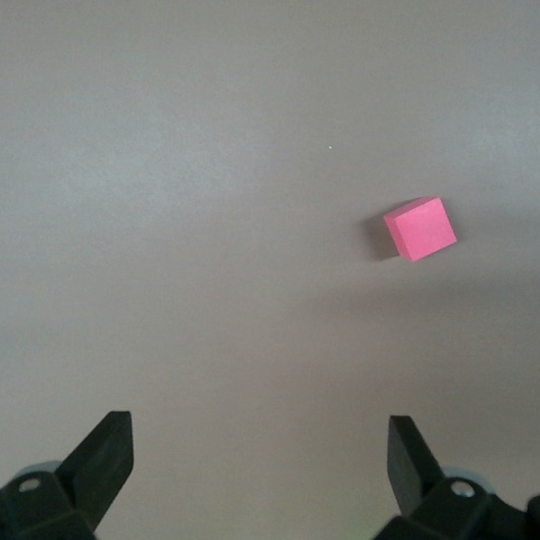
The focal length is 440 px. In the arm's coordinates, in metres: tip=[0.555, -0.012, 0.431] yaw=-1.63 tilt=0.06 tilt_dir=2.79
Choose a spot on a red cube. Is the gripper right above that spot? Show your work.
Red cube: pixel (421, 227)
Spot straight below the gripper: (286, 275)
Error right in the image ≈ 0.166 m
Error up in the image ≈ 0.063 m
Image right, in the arm's axes = (cos(yaw), sin(yaw)) = (cos(-1.63), sin(-1.63)) = (-0.059, -0.998)
Image up, in the arm's axes = (-sin(yaw), cos(yaw)) = (0.998, -0.059)
Move = error right × image right + error up × image up = 0.166 × (-0.059, -0.998) + 0.063 × (0.998, -0.059) = (0.053, -0.169) m
Target = tip + move = (0.555, -0.012) + (0.053, -0.169) = (0.608, -0.181) m
Distance to move = √(0.053² + (-0.169)²) = 0.177 m
Lined up (within 0.02 m)? 0.177 ≥ 0.02, so no
